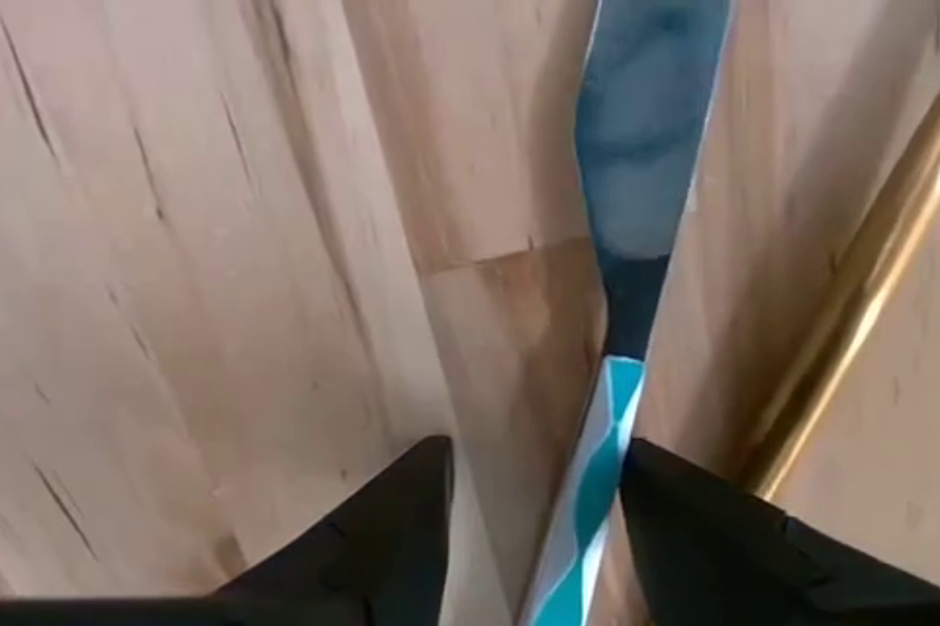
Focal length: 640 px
Does a leftward translation of the gripper move it away from the golden-brown utensil @ <880, 255>? (yes/no)
=> Yes.
So, the silver blade @ <645, 118> or the teal-and-white striped handle @ <584, 513>, which would you say is closer to the gripper's fingertips?
=> The teal-and-white striped handle.
Should the gripper go up or down in the frame to retreat from the golden-brown utensil @ <880, 255>?
=> Down.
